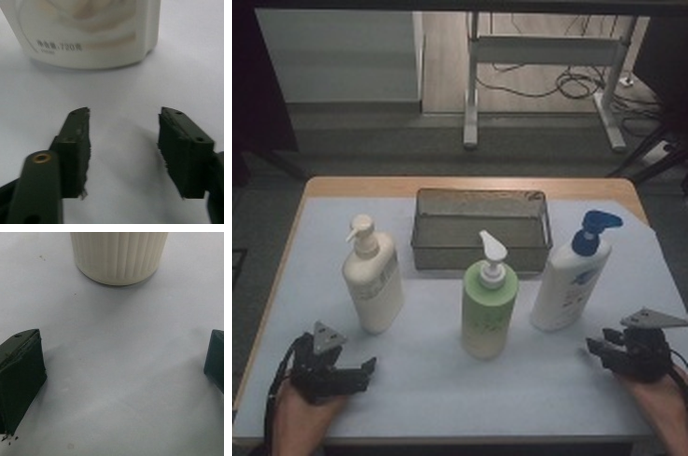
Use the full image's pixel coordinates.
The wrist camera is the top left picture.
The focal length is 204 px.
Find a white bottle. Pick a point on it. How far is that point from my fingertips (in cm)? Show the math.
Where the fingertips would meet: pixel (122, 123), depth ≈ 11.2 cm
White bottle: pixel (88, 32), depth ≈ 11.6 cm
Forward = object depth − fingertip depth = 11.6 − 11.2 = 0.4 cm
Right of the fingertips ≈ -2.0 cm
Down from the fingertips ≈ -5.2 cm
Total distance = √(forward² + right² + down²) = √(0.4² + (-2.0)² + (-5.2)²) = 5.6 cm
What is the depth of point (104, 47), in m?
0.127
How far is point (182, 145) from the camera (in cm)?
7.3
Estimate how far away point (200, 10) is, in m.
0.168
